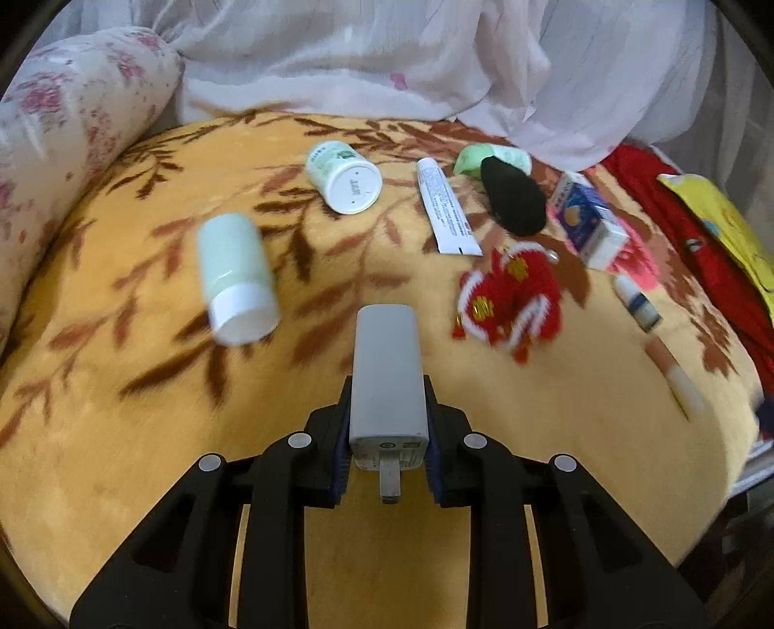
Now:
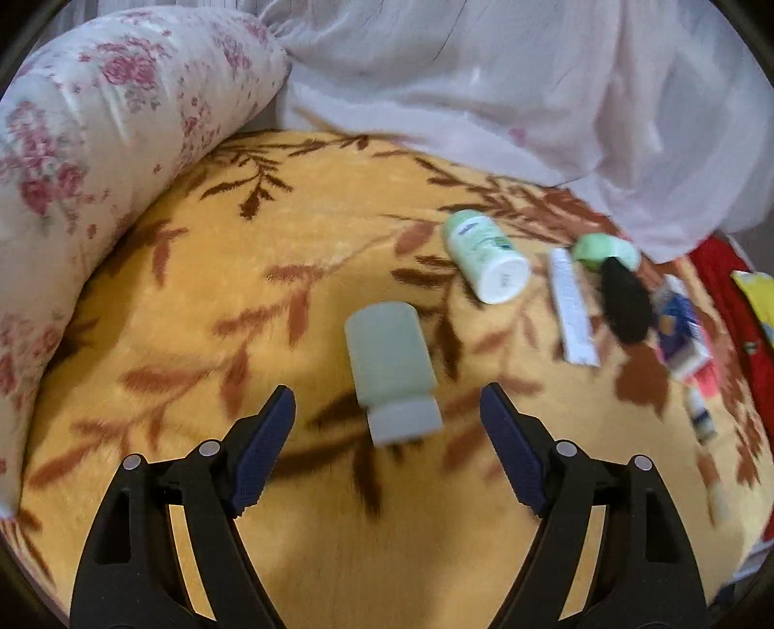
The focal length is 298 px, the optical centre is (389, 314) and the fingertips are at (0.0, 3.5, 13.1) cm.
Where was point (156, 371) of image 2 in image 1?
[70, 330]
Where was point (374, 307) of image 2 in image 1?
[212, 220]
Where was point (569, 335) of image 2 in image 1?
[440, 228]
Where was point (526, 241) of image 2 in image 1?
[401, 164]
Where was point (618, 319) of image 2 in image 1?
[503, 213]
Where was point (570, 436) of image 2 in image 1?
[448, 319]
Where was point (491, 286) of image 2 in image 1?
[341, 195]
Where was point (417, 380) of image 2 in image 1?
[244, 268]
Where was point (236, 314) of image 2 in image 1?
[128, 270]
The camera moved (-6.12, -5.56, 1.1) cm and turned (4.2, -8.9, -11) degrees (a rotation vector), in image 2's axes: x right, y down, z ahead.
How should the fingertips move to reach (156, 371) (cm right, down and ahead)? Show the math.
Match in image 1: (70, 330)
Lens distortion: too large to triangulate
Estimated depth ~ 14.0 cm
Right of the camera ~ -14.4 cm
Down from the camera ~ 3.6 cm
Offset = (right, down, depth) - fingertips = (-14.4, 3.6, 14.0) - (0.0, 3.5, 13.1) = (-14.4, 0.1, 0.9) cm
Is that point where the fingertips would close? no
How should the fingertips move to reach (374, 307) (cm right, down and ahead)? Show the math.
Match in image 1: (212, 220)
Lens distortion: too large to triangulate
Estimated depth ~ 15.3 cm
Right of the camera = (x - centre x) * depth / focal length = (374 - 389) * 15.3 / 298 = -0.8 cm
Down from the camera = (y - centre y) * depth / focal length = (307 - 314) * 15.3 / 298 = -0.4 cm
Offset = (right, down, depth) - fingertips = (-0.8, -0.4, 15.3) - (0.0, 3.5, 13.1) = (-0.8, -3.9, 2.2) cm
Is that point where the fingertips would close? no
